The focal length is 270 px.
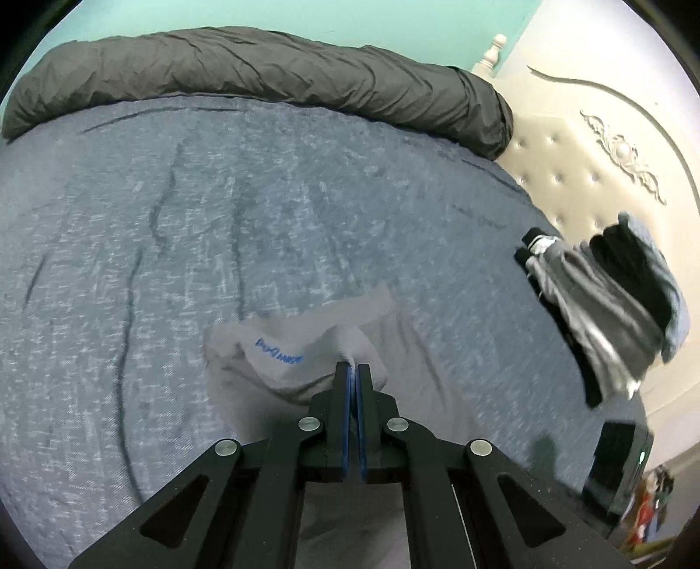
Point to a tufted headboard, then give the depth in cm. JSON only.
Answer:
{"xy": [568, 166], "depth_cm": 53.8}

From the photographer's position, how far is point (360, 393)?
0.095 metres

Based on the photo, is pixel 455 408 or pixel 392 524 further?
pixel 455 408

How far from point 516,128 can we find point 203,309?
3.295 feet

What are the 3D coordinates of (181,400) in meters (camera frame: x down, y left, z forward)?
(0.070, 0.119, 0.154)

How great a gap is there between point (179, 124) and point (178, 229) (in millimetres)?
296

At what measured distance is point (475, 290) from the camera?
1.130 feet

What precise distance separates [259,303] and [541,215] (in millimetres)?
813

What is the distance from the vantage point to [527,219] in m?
0.590

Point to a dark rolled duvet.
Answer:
[262, 70]

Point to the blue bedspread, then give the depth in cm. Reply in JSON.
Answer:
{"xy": [218, 219], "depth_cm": 25.8}

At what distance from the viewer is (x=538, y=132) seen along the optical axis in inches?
23.28

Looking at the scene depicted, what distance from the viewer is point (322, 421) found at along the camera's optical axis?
0.252 ft

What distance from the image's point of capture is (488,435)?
0.731 feet

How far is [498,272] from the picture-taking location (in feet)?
1.318

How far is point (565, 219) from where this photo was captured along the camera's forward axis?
1.947 ft

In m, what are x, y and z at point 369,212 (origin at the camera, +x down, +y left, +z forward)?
(-0.118, -0.024, 0.357)

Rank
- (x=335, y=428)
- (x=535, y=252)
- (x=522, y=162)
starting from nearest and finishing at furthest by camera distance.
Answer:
(x=335, y=428) < (x=535, y=252) < (x=522, y=162)

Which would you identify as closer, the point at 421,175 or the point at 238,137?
the point at 238,137

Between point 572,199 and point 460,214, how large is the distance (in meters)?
0.458
